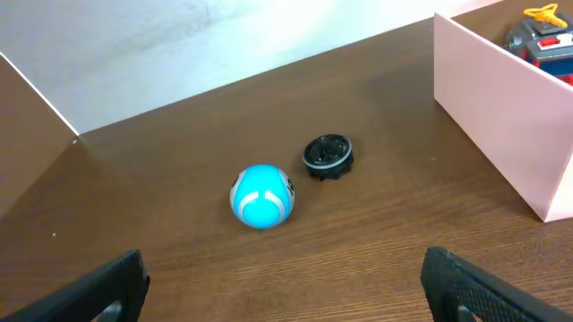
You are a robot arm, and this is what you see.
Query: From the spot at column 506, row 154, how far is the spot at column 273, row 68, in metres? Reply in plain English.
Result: Taking depth into account, the spot at column 506, row 154 and the spot at column 273, row 68 are 0.45 metres apart.
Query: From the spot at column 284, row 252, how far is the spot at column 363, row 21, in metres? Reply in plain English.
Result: Taking depth into account, the spot at column 284, row 252 and the spot at column 363, row 21 are 0.46 metres apart.
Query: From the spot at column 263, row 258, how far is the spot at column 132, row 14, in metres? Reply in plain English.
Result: Taking depth into account, the spot at column 263, row 258 and the spot at column 132, row 14 are 0.50 metres apart.
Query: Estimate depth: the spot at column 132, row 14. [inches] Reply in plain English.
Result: The spot at column 132, row 14 sits 20 inches from the camera.
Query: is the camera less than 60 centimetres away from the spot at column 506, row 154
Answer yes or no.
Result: yes
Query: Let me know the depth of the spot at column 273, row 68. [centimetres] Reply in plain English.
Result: Measured from the camera, the spot at column 273, row 68 is 58 centimetres away.
